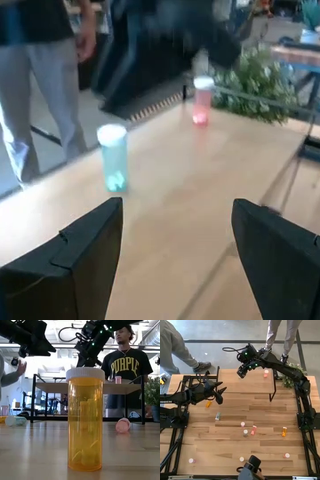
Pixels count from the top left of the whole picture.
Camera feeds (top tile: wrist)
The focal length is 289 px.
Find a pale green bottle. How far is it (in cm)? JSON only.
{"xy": [112, 157], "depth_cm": 26.5}
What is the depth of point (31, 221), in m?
0.251
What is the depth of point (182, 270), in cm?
21.2
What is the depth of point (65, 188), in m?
0.292
